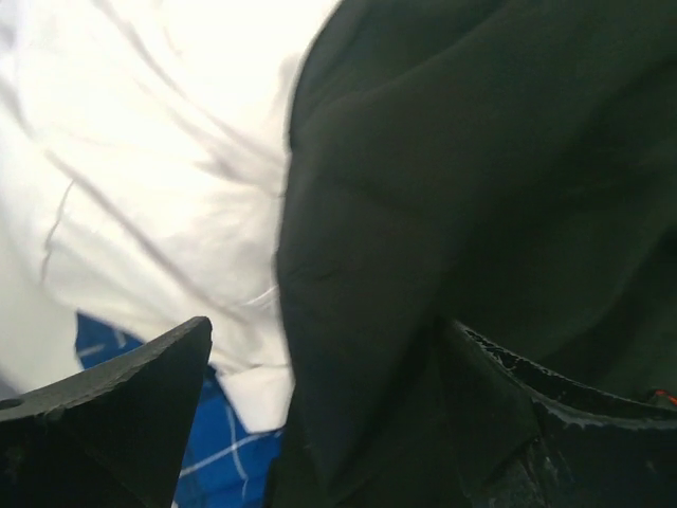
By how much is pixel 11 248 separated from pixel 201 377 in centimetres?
27.6

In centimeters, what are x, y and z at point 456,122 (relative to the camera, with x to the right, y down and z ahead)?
(4.0, -4.8, 14.6)

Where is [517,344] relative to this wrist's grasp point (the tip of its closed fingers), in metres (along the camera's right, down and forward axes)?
(0.090, 0.016, 0.044)

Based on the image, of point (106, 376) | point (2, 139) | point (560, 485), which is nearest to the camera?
point (560, 485)

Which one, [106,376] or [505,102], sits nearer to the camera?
[106,376]

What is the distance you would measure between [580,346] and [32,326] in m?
0.385

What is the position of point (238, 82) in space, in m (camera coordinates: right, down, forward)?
(-0.063, -0.105, 0.245)

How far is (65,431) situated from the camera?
7.0cm

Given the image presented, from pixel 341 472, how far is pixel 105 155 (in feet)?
0.687

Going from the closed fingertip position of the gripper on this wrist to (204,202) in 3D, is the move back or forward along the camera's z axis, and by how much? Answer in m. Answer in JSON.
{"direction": "forward", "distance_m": 0.080}

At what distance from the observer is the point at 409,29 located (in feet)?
0.520

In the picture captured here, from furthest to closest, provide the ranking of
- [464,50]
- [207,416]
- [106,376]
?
[207,416] > [464,50] > [106,376]

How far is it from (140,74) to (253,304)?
5.90 inches

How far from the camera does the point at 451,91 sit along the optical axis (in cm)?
14.4

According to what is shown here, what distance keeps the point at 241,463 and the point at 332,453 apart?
15.4cm

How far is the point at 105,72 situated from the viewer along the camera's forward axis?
234 millimetres

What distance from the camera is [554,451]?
6.8cm

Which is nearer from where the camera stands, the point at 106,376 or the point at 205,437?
the point at 106,376

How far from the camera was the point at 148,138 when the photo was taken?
236 millimetres

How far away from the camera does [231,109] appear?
0.244m

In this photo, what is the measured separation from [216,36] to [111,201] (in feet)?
0.384

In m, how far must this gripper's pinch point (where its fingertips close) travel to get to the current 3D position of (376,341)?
0.022

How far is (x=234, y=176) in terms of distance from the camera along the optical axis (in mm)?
241

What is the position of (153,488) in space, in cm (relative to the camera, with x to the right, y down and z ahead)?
(-4.8, 5.8, 10.3)

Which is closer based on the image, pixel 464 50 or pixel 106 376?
pixel 106 376

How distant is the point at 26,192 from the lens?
0.237 m

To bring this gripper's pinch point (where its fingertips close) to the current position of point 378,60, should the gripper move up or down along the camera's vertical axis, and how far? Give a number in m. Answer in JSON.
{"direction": "up", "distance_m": 0.102}
